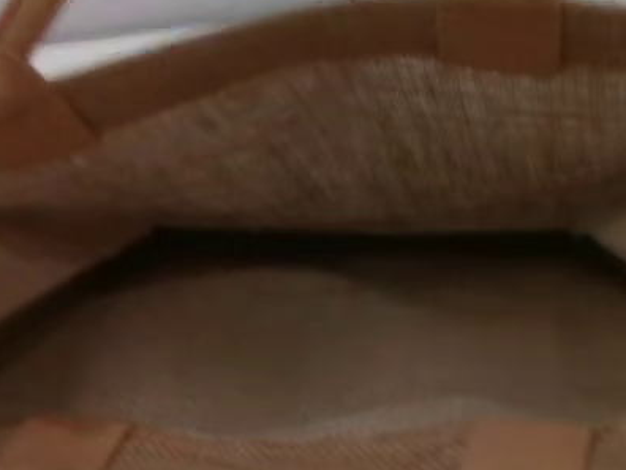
Figure out whether the spot at column 514, row 250 or the spot at column 350, row 375 is nearer the camera. Answer: The spot at column 350, row 375 is in front.
When you look at this picture and think about how far things are from the camera, which would you say is nearer, the spot at column 318, row 347 or the spot at column 94, row 461? Answer: The spot at column 94, row 461 is in front.
Checking: how far is the spot at column 514, row 250 from the spot at column 263, row 241? In millimetres, please. Answer: ~112 mm
In terms of depth, which comes first from the camera: the spot at column 228, row 409 or the spot at column 326, row 293? Answer: The spot at column 228, row 409, I think.
What's the z-distance of the spot at column 263, row 241 from the camera? In millimetres, please. Answer: I'd say 432 mm.
